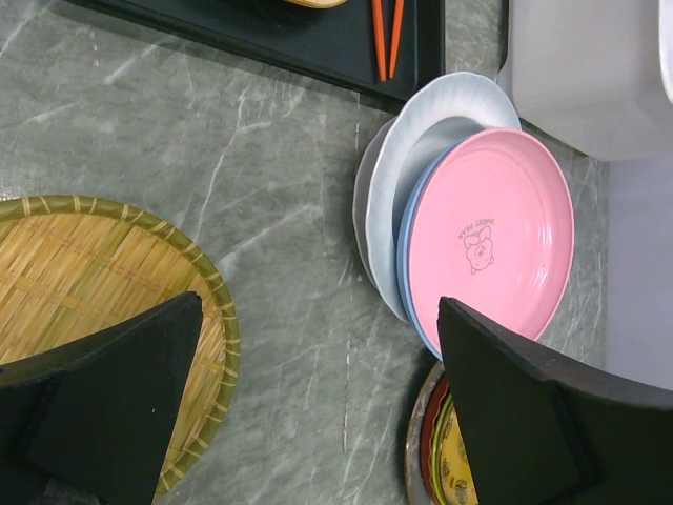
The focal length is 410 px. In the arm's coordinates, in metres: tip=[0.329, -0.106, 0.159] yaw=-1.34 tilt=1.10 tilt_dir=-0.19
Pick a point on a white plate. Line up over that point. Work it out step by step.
White plate: pixel (461, 104)
Spot straight below the gripper: (183, 293)
Offset right in the image ≈ 0.178 m
Offset up in the image ≈ 0.147 m
Image right, in the arm's axes = (cos(yaw), sin(yaw)) = (cos(-1.34), sin(-1.34)) = (0.229, -0.973)
Image up, in the arm's axes = (-sin(yaw), cos(yaw)) = (0.973, 0.229)
Move = offset right * image right + offset up * image up = 0.178 * (0.229, -0.973) + 0.147 * (0.973, 0.229) = (0.184, -0.140) m
Target = tip + move = (0.329, -0.106) + (0.184, -0.140) = (0.513, -0.246) m
Distance to move = sqrt(0.184^2 + (-0.140)^2) = 0.231 m
Lined up before moving (within 0.02 m)? 0.231 >= 0.02, so no
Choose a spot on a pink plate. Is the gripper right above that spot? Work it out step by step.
Pink plate: pixel (491, 242)
Spot straight below the gripper: (183, 293)
Offset right in the image ≈ 0.243 m
Offset up in the image ≈ 0.046 m
Image right, in the arm's axes = (cos(yaw), sin(yaw)) = (cos(-1.34), sin(-1.34)) = (0.229, -0.973)
Image up, in the arm's axes = (-sin(yaw), cos(yaw)) = (0.973, 0.229)
Move = offset right * image right + offset up * image up = 0.243 * (0.229, -0.973) + 0.046 * (0.973, 0.229) = (0.100, -0.226) m
Target = tip + move = (0.329, -0.106) + (0.100, -0.226) = (0.429, -0.332) m
Distance to move = sqrt(0.100^2 + (-0.226)^2) = 0.247 m
Lined up (within 0.02 m)? 0.247 >= 0.02, so no
